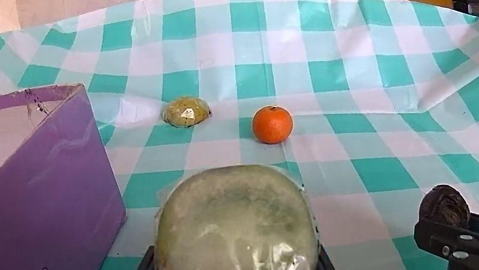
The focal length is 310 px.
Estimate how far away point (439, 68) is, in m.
0.407
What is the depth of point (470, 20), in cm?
40.4
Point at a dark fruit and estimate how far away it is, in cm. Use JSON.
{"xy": [446, 204], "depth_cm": 15.8}
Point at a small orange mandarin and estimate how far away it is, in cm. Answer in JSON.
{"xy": [273, 123], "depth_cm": 32.5}
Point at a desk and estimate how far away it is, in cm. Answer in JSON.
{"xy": [388, 87], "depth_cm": 42.5}
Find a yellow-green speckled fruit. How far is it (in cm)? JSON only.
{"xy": [186, 112], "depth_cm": 38.7}
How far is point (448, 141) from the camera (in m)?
0.326
